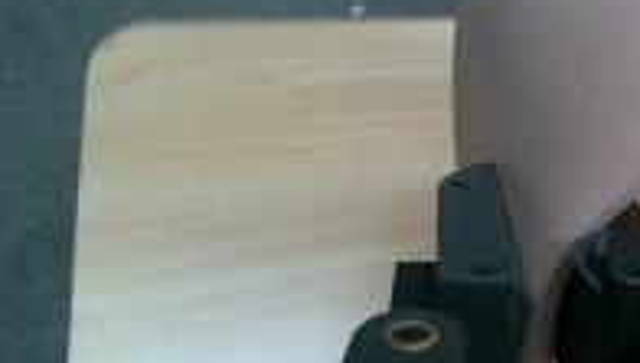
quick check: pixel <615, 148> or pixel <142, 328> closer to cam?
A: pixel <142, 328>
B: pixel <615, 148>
B
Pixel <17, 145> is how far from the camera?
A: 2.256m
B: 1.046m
B
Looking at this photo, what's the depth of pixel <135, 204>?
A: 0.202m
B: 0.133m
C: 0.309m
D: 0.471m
C
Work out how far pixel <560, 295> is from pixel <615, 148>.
0.020m
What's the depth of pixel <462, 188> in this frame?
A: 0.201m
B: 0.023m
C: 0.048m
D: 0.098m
D
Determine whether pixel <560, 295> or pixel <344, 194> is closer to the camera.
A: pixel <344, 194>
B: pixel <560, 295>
B
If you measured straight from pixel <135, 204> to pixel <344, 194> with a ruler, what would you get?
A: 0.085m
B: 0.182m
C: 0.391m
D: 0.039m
A
